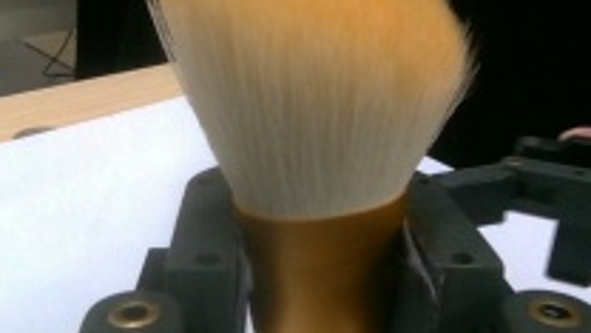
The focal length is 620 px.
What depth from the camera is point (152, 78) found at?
2.074ft

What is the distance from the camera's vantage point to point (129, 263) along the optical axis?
13.68 inches

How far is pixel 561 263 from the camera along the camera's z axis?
254 millimetres

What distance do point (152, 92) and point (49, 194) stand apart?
23.4 cm

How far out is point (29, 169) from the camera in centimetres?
40.3

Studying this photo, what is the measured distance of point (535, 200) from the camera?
23.7 cm

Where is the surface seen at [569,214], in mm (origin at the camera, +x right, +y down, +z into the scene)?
(100, 18, 234)

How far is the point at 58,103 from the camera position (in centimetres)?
53.3

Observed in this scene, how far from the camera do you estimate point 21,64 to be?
6.064 ft

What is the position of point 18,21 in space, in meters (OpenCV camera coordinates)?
(-0.778, -0.407, 1.679)

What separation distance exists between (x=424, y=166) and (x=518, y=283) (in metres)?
0.147

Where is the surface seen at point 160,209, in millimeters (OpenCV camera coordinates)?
(-90, 28, 402)

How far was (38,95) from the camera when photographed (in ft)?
1.769

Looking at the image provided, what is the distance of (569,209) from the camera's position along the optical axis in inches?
9.19
